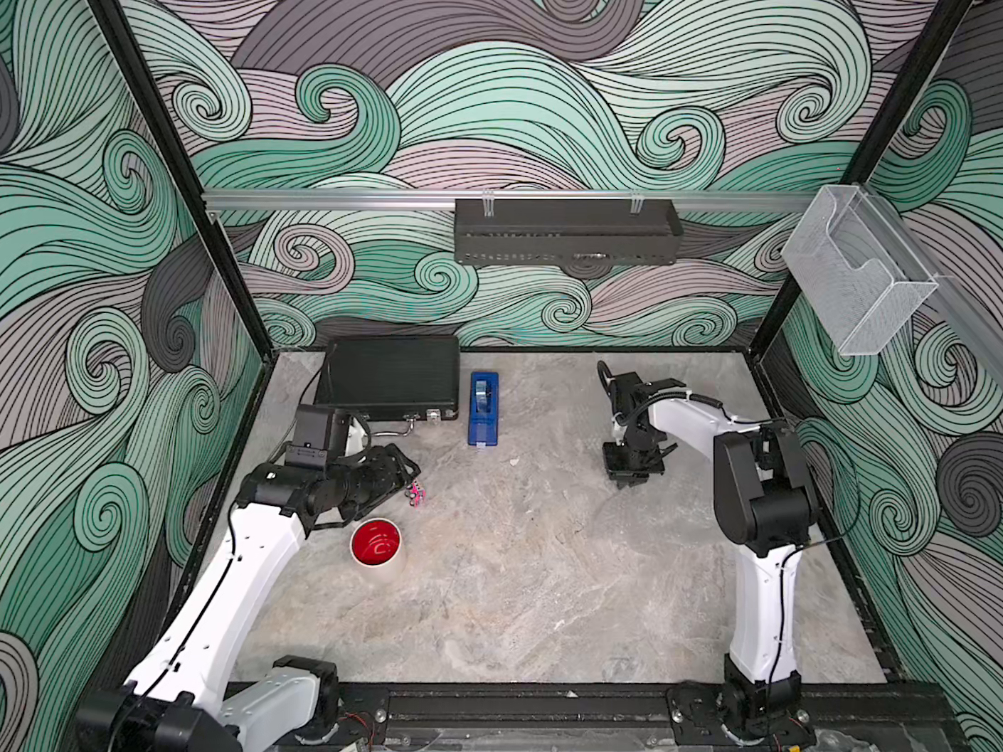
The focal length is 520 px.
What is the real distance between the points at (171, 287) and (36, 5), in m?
0.404
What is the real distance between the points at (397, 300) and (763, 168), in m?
0.776
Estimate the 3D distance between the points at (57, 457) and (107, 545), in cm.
16.6
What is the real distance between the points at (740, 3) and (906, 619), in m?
0.993
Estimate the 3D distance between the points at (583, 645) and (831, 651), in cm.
38.7
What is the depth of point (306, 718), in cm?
62.2
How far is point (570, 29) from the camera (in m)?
0.775
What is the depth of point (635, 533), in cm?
93.8
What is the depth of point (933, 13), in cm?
75.4
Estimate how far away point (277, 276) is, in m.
1.131
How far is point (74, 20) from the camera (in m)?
0.710
